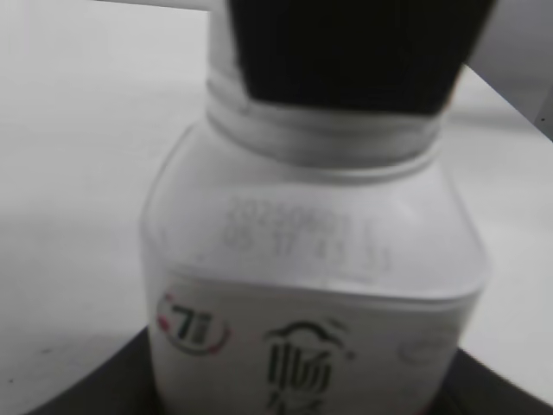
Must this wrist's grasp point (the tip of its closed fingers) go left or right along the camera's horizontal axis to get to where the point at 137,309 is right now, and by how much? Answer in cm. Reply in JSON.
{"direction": "left", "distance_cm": 5.5}

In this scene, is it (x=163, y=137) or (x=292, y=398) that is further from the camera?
(x=163, y=137)

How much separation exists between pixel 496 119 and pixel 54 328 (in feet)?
1.14

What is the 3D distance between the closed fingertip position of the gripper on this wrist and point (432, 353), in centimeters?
4.7

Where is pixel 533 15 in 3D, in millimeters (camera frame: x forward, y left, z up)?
(591, -354, 246)

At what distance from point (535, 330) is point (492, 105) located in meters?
0.26

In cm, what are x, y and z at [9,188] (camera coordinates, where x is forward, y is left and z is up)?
(21.9, 13.7, 0.3)

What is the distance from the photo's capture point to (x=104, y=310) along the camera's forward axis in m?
0.16

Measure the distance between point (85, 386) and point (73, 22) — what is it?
20.81 inches

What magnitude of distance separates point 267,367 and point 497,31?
2.206 ft

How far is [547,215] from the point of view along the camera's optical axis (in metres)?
0.24

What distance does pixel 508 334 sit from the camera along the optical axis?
166 millimetres

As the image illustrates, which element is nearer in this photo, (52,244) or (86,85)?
(52,244)

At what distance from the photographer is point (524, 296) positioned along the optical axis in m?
0.18

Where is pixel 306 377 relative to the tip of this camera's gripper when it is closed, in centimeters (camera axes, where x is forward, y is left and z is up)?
(-5.4, -0.2, 0.7)

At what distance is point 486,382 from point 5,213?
0.684 ft

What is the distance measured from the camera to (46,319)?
0.503ft

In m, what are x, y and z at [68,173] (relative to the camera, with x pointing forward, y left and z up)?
(0.237, 0.115, 0.011)

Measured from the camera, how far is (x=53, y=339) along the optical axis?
14.7 centimetres

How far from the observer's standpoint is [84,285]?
169 mm

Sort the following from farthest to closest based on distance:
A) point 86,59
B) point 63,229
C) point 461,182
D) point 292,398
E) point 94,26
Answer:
point 94,26
point 86,59
point 461,182
point 63,229
point 292,398

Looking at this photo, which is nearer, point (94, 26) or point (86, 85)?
point (86, 85)

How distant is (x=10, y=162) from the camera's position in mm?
240

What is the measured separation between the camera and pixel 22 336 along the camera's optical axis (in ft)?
0.48

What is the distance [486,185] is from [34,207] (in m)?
0.25

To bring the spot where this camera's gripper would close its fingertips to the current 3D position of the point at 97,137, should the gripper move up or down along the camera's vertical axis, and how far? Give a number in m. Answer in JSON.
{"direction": "up", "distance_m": 0.072}

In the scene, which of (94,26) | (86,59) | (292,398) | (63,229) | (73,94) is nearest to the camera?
(292,398)
